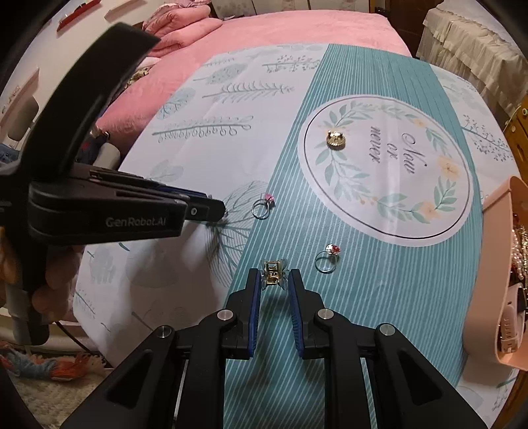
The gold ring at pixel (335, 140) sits 0.18 m from the camera.
